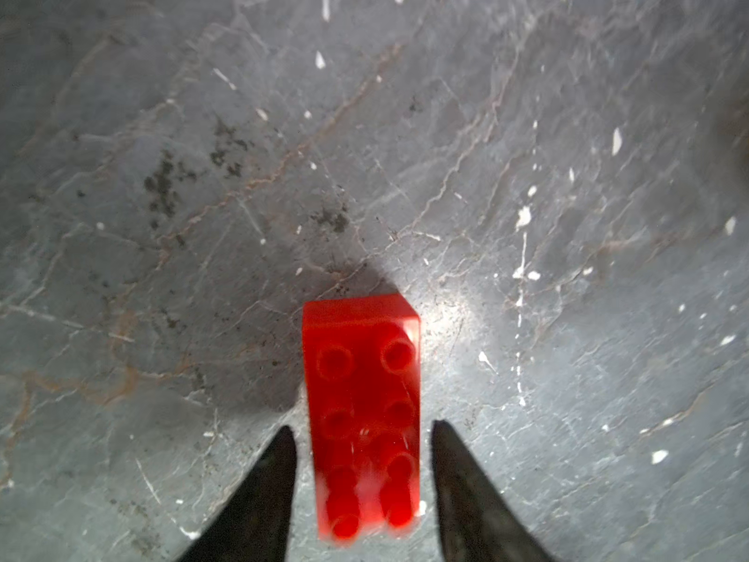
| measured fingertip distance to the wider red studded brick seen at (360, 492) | 0.5 inches |
